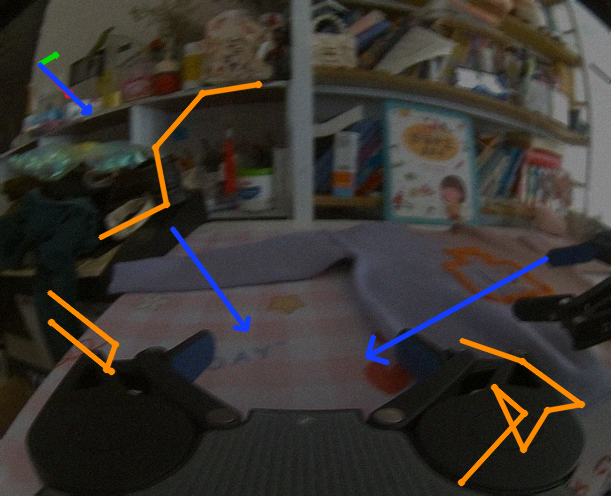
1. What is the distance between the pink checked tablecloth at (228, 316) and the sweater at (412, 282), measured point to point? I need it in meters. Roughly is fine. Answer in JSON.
{"result_m": 0.20}
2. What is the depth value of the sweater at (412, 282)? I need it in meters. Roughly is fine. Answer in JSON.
{"result_m": 0.30}
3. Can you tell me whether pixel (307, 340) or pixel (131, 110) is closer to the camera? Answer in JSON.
{"result": "pixel (307, 340)"}
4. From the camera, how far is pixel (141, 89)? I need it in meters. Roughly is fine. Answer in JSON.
{"result_m": 0.52}
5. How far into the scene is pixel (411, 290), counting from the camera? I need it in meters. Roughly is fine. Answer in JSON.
{"result_m": 0.28}
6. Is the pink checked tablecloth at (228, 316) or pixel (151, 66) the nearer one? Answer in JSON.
{"result": "pink checked tablecloth at (228, 316)"}
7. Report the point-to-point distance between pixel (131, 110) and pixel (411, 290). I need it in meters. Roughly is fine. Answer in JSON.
{"result_m": 0.72}
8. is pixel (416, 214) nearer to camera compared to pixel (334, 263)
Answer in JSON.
{"result": false}
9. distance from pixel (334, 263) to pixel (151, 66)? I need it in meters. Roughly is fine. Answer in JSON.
{"result_m": 0.65}
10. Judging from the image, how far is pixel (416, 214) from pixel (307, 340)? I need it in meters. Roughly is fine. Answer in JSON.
{"result_m": 0.46}
